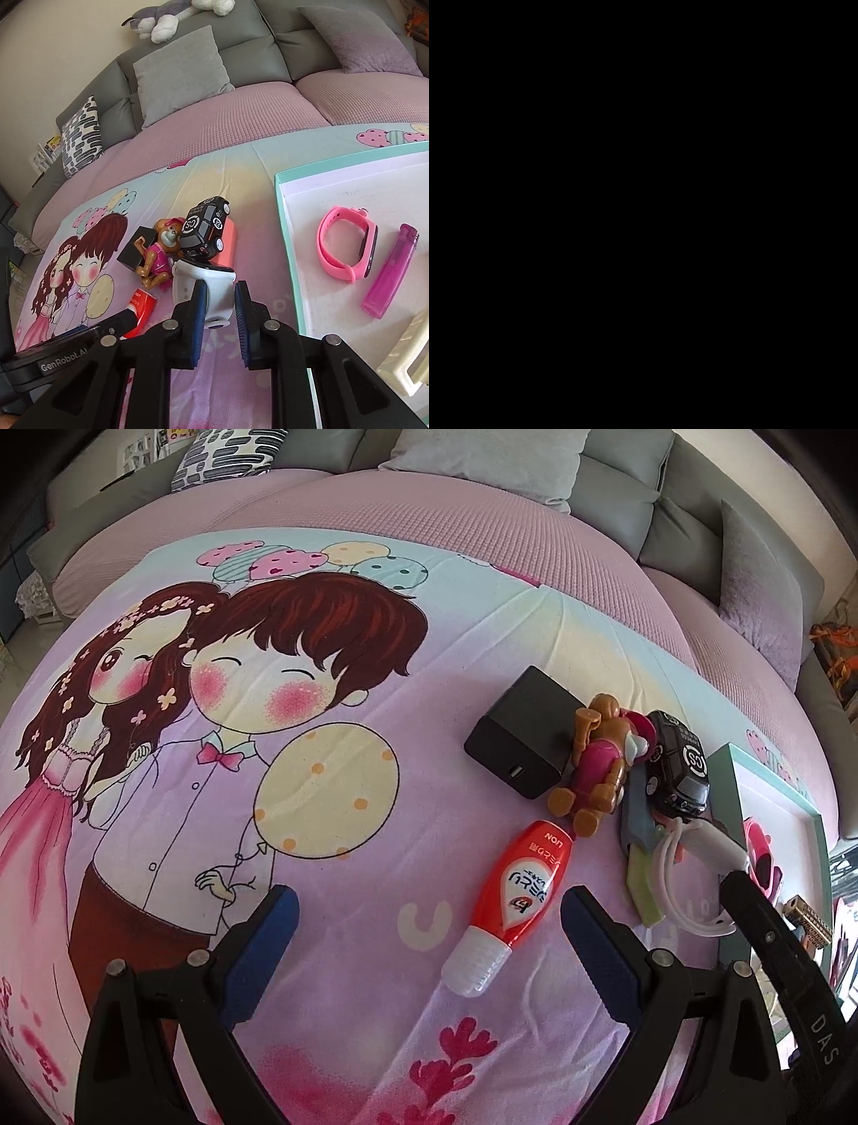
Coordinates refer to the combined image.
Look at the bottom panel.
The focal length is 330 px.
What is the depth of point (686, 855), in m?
0.153
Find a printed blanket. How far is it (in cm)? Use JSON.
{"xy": [333, 687], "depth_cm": 15.1}
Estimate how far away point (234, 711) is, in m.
0.140
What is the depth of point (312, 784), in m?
0.135
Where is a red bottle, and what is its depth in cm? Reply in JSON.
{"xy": [518, 895], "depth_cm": 11.2}
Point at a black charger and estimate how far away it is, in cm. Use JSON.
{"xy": [523, 734], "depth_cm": 12.8}
